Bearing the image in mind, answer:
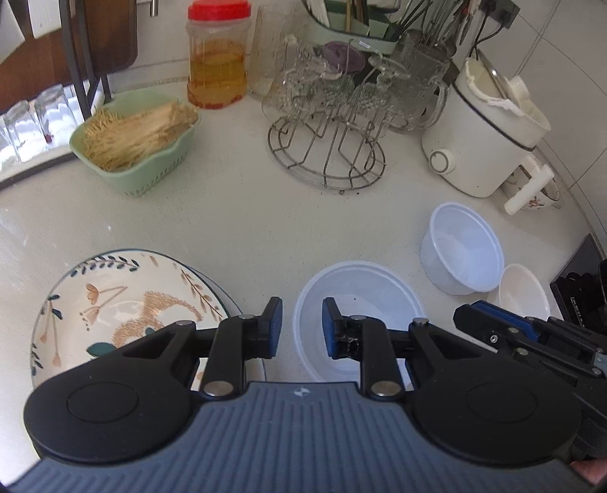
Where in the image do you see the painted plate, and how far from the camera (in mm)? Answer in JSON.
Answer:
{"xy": [114, 303], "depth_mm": 195}

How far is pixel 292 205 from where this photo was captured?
12.70 inches

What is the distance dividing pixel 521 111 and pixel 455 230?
0.19 m

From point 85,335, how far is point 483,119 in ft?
1.68

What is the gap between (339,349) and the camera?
4.13 inches

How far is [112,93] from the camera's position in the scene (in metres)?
0.38

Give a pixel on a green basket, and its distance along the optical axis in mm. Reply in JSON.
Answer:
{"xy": [140, 148], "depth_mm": 239}

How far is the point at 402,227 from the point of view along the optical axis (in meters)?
0.34

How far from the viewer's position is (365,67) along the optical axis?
0.32 metres

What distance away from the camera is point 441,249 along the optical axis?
1.102 feet

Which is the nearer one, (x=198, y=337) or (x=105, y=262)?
(x=198, y=337)

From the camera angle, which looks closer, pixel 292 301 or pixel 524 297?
pixel 292 301

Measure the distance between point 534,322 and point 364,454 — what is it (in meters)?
0.18

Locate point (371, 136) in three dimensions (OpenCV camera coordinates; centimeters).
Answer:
(10.9, -16.1, 42.3)

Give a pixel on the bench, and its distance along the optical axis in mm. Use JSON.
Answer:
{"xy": [235, 212], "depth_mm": 302}

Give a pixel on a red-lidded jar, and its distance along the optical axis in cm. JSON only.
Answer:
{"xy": [218, 57], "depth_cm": 33.6}

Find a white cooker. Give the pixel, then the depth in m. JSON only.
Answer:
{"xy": [489, 137], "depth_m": 0.317}

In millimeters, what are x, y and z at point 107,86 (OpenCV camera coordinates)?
(-336, -261, 350)

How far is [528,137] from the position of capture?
290mm

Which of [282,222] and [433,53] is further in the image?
[433,53]

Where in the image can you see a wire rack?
[326, 152]

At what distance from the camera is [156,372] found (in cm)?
6.1

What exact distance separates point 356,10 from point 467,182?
0.33m
